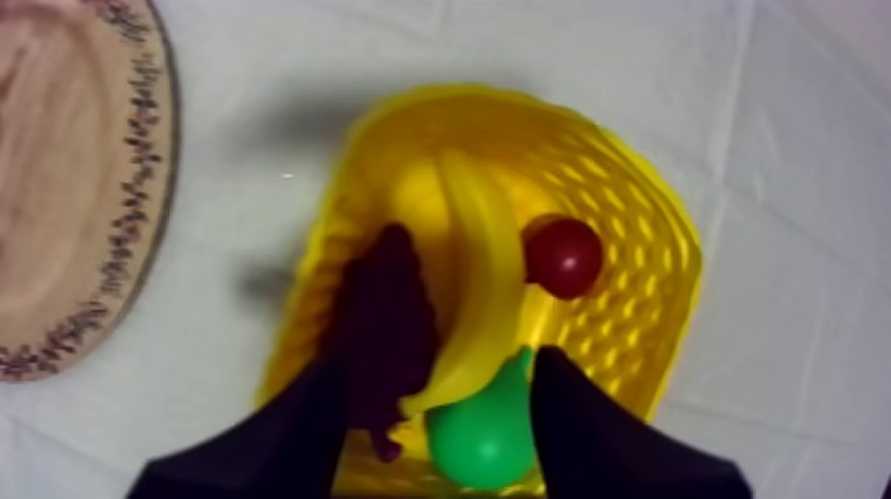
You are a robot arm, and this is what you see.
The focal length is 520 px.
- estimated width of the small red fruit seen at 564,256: 2 inches
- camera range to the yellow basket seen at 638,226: 10 inches
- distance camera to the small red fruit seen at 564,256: 11 inches
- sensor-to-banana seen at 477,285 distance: 11 inches
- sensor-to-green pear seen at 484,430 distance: 10 inches
